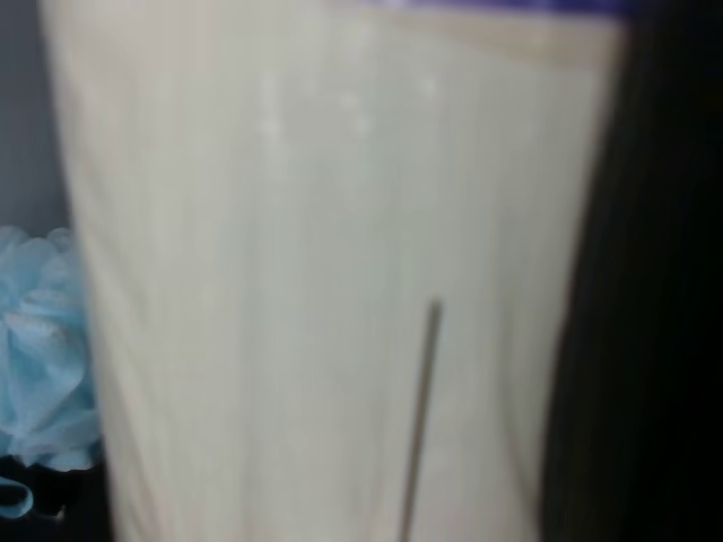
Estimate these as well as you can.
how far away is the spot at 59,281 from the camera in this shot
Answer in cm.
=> 34.9 cm
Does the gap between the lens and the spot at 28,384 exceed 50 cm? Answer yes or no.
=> no
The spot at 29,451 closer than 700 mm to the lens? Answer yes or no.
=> yes
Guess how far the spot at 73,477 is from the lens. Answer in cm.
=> 39.3 cm
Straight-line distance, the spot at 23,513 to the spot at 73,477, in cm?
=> 3.2 cm
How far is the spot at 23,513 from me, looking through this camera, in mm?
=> 369 mm
